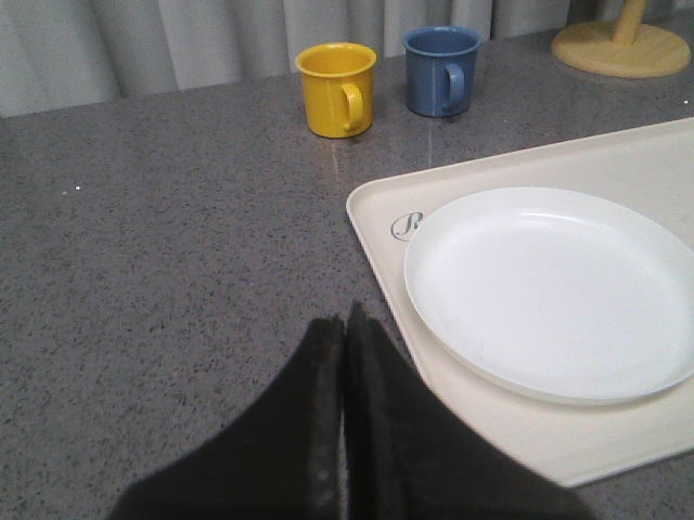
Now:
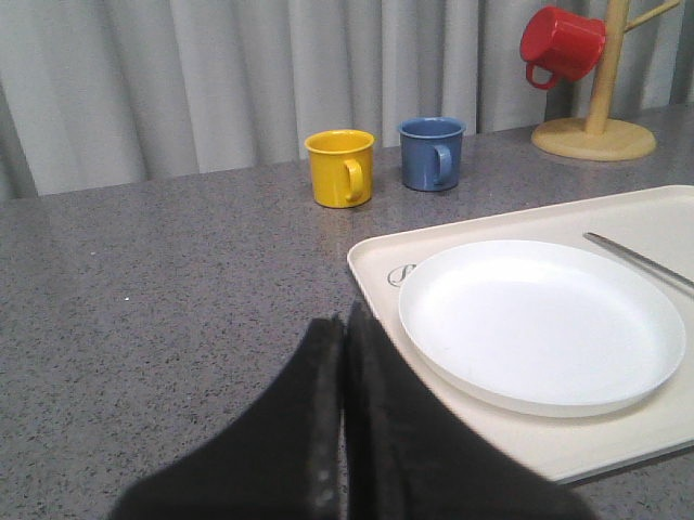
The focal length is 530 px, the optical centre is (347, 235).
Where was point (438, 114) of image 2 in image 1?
[448, 17]
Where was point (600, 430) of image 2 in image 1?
[622, 421]
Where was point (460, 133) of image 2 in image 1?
[474, 50]
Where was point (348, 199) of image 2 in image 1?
[346, 129]
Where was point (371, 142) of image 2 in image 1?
[372, 61]
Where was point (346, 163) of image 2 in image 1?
[344, 87]
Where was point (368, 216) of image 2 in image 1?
[368, 148]
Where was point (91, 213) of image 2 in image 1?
[61, 141]
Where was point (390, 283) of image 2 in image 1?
[394, 235]
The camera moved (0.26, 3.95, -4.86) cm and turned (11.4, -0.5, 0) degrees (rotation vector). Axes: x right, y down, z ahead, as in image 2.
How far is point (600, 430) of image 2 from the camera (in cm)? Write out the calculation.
Same point in image 1: (622, 421)
Lens distortion: small
Without the rotation = (622, 421) rotated by (-11.4, 0.5, 0) degrees = (655, 551)
Parallax in y = 551 - 430 = 121 px
Pixels from centre = 551 - 235 = 316 px
Depth = (focal length * move down - pixels from centre * move ahead) / parallax = (530 * 3.95 - 316 * (-4.86)) / 121 = (2093.5 - (-1535.76)) / 121 = 3629.26 / 121 = 30.0 cm
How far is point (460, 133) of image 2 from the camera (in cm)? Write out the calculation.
Same point in image 1: (474, 50)
Lens distortion: small
Without the rotation = (474, 50) rotated by (-11.4, 0.5, 0) degrees = (473, 162)
Parallax in y = 162 - 133 = 29 px
Pixels from centre = 162 - 235 = -73 px
Depth = (focal length * move down - pixels from centre * move ahead) / parallax = (530 * 3.95 - (-73) * (-4.86)) / 29 = (2093.5 - 354.78) / 29 = 1738.72 / 29 = 60.0 cm
